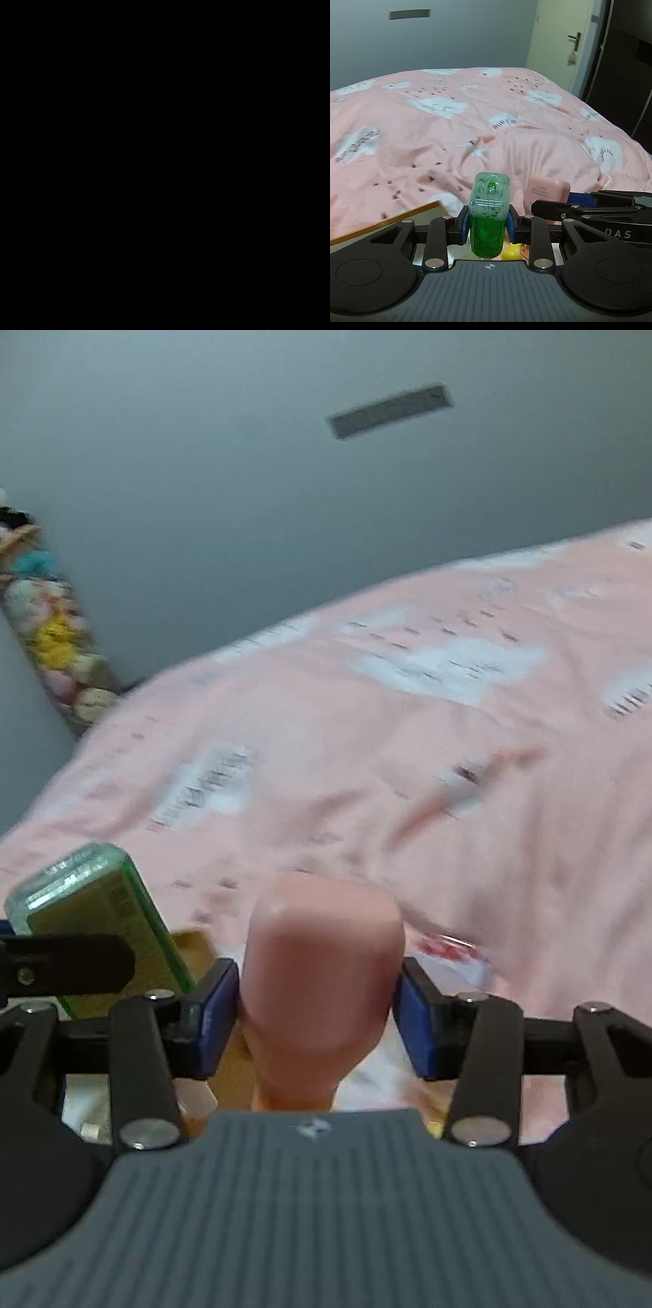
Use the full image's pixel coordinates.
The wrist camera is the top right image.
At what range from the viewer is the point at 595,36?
1.447 metres

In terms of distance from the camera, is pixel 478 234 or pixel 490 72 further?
pixel 490 72

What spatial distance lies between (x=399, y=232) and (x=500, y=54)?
247.2cm

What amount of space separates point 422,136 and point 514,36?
2.244 m

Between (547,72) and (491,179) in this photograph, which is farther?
(547,72)

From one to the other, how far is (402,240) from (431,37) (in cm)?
206.8

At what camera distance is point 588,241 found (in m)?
0.077

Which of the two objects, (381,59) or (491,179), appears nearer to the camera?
(491,179)

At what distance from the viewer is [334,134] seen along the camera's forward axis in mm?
412

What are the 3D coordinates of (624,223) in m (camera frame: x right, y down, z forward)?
(0.099, 0.046, 0.105)

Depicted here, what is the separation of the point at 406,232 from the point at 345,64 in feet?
6.568

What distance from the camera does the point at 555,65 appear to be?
202.3 cm

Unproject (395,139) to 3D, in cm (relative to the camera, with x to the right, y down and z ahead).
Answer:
(-25.9, -5.9, 45.2)

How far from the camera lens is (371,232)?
0.191 metres

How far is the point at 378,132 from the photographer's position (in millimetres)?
454

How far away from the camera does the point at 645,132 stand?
1.372 m

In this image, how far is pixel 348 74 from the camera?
1.259 metres
